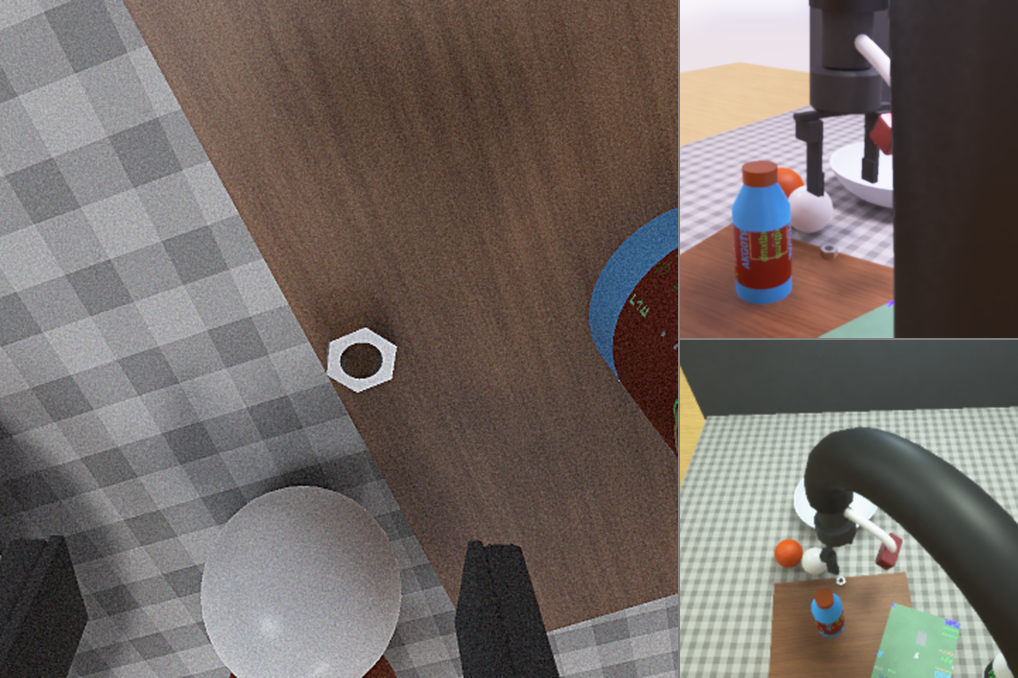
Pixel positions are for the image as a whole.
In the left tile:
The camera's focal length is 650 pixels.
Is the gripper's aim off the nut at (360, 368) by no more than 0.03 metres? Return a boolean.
true
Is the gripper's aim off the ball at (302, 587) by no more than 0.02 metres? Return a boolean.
false
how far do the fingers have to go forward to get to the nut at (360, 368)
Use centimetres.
6.7 centimetres
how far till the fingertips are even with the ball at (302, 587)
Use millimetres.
28 millimetres
